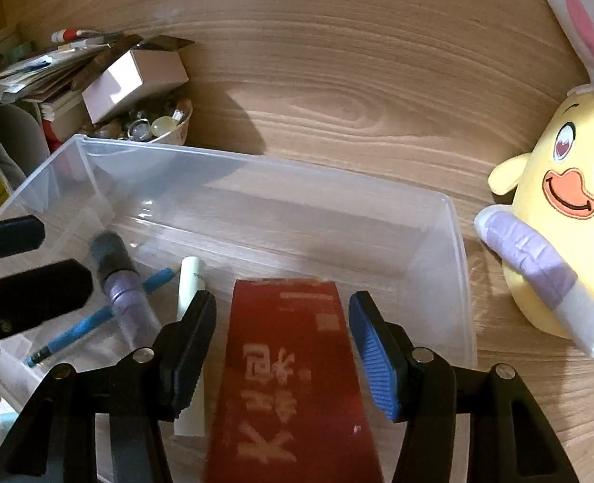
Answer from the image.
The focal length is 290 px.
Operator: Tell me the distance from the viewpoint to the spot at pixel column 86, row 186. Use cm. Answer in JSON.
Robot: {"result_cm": 19}
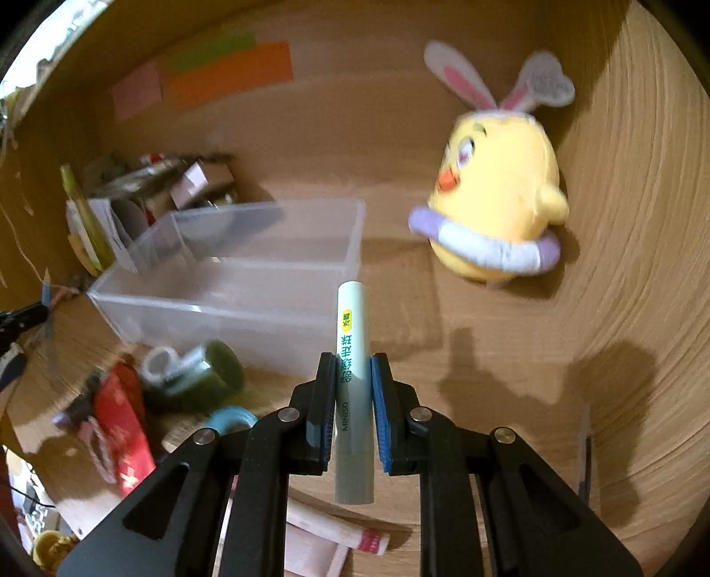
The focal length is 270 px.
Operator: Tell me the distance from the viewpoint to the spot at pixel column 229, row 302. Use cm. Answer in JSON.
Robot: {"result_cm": 28}
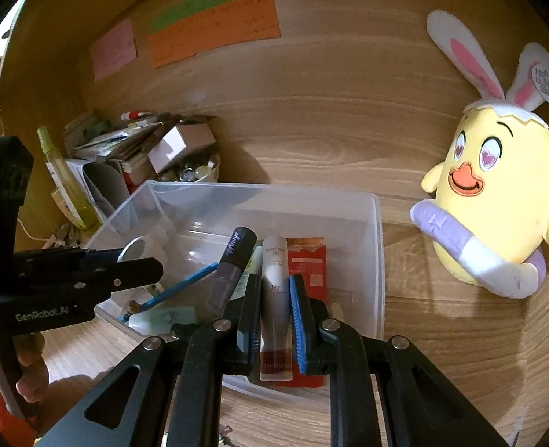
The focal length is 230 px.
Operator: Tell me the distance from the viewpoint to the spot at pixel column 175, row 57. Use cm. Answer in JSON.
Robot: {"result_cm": 24}
